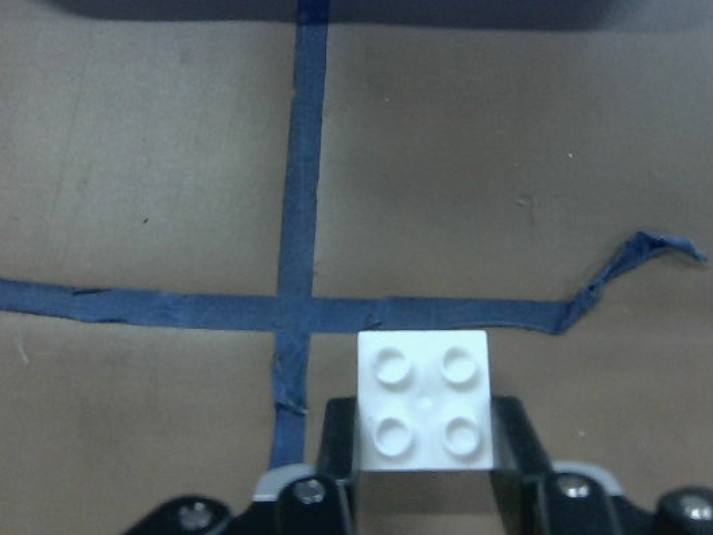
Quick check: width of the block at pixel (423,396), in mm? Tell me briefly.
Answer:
The true width of the block at pixel (423,396) is 32 mm.
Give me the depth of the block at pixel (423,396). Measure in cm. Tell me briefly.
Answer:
From the viewpoint of this photo, the block at pixel (423,396) is 15 cm away.
